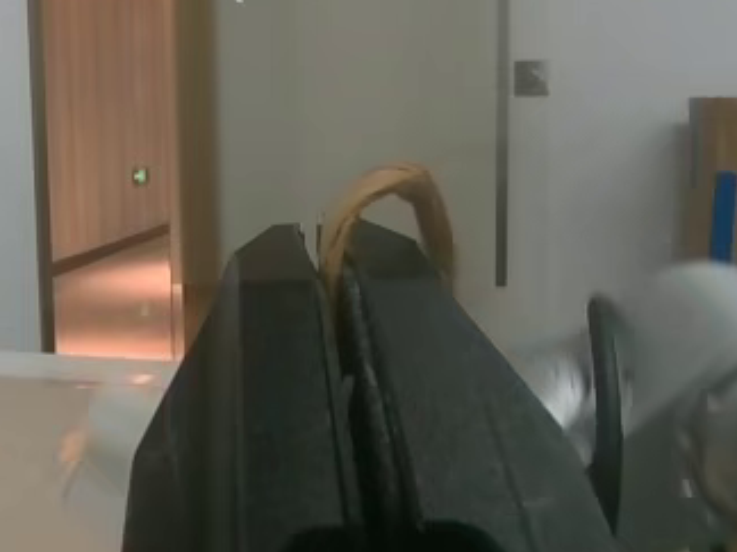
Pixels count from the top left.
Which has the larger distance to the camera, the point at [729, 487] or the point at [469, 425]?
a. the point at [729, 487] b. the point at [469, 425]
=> a
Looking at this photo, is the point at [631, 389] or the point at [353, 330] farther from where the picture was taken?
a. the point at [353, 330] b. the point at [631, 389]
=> b
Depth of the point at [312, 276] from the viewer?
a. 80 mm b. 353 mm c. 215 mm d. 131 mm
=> a
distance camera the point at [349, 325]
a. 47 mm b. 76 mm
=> b
